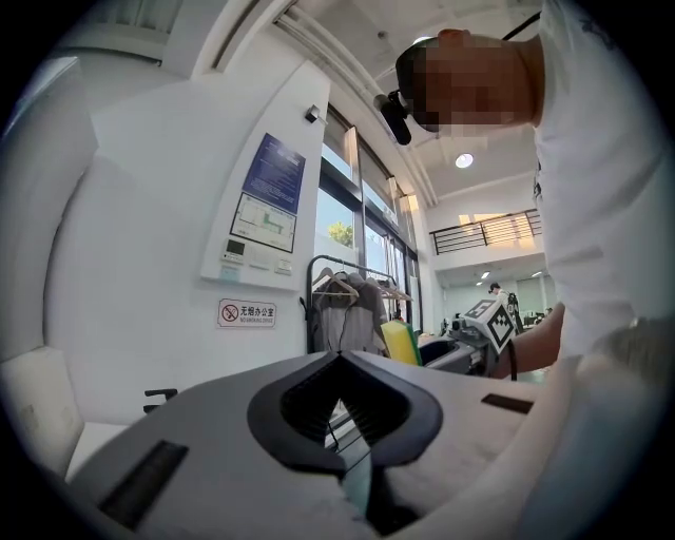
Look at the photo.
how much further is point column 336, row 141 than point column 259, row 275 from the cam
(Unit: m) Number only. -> 1.62
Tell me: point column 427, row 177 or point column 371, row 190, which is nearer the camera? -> point column 371, row 190
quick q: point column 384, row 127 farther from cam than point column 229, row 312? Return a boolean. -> True
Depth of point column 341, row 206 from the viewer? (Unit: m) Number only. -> 1.91
